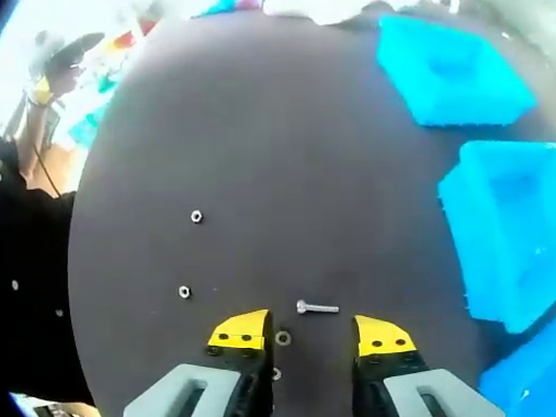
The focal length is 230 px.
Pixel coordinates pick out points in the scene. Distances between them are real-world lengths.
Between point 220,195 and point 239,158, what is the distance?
0.107 feet

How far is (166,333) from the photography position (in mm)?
140

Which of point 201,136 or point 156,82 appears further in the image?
point 156,82

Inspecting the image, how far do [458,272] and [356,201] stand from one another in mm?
95

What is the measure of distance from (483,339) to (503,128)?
0.748 ft

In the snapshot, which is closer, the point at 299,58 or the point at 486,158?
the point at 486,158

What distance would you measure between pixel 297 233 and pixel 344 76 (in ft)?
0.526

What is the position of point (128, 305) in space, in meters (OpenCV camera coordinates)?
(-0.125, 0.077, 0.149)

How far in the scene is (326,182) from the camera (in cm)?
16.1

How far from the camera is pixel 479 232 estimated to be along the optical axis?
0.102 meters

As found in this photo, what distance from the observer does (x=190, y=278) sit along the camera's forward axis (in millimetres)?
151

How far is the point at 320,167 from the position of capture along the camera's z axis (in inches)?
6.50

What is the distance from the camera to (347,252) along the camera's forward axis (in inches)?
5.64

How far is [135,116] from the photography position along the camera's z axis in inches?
8.47

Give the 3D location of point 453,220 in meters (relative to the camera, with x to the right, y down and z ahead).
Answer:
(0.123, 0.009, 0.130)

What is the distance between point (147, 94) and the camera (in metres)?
0.226

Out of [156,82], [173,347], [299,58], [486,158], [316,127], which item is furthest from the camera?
[156,82]

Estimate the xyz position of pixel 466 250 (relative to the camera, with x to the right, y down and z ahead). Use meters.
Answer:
(0.125, 0.030, 0.117)

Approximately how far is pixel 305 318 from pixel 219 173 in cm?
11.9

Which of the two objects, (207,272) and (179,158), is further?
(179,158)

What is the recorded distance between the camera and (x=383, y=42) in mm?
176

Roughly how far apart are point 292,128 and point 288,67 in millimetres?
85

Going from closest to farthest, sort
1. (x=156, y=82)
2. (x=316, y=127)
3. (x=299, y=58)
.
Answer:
(x=316, y=127) < (x=299, y=58) < (x=156, y=82)
